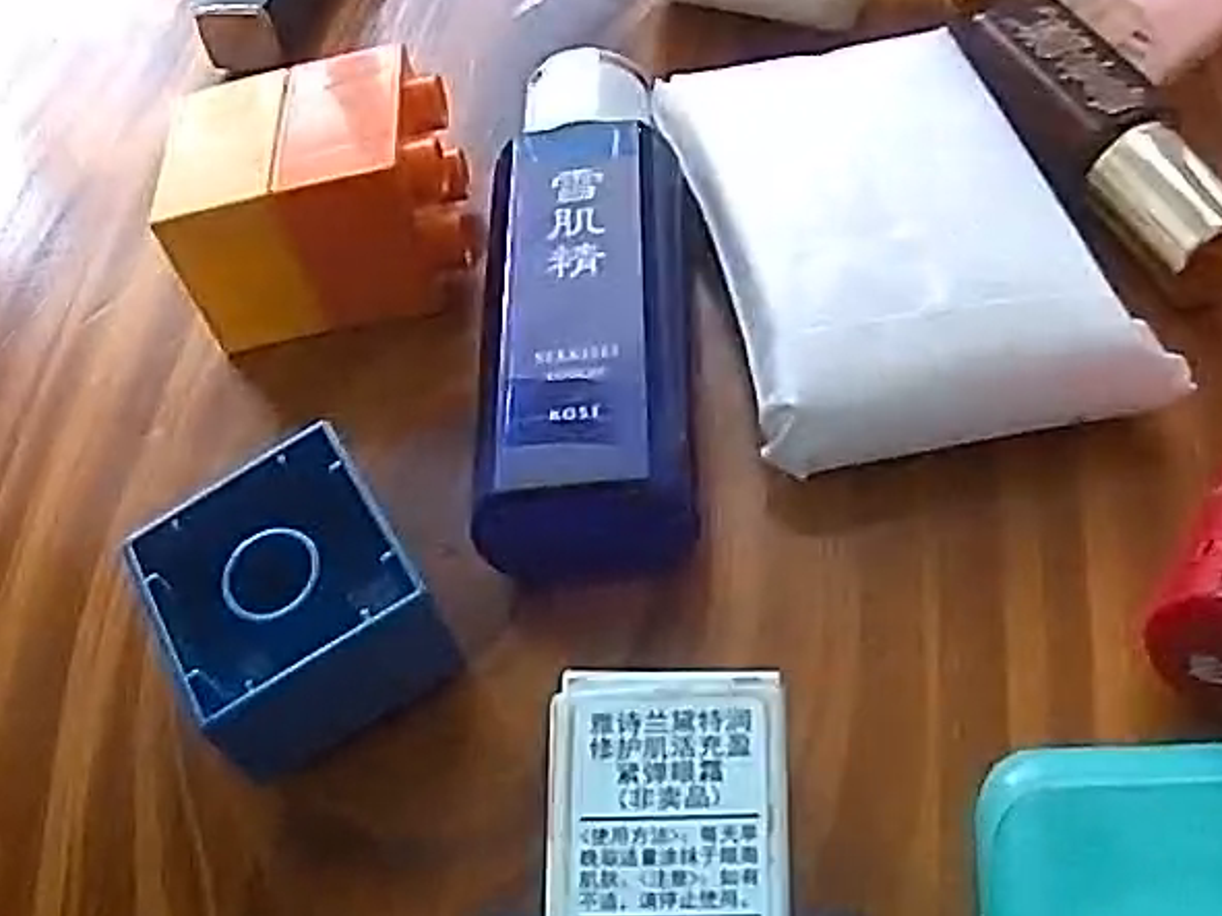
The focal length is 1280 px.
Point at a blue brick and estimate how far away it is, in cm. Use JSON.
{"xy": [294, 590], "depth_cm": 15.7}
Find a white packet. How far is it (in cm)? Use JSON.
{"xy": [912, 249], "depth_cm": 16.6}
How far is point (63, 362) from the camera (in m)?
0.200
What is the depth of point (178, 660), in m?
0.145
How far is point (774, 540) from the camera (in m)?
0.168
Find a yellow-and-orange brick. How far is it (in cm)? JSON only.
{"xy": [315, 211], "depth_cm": 17.1}
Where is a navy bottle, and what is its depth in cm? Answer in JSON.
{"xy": [584, 315], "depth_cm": 16.1}
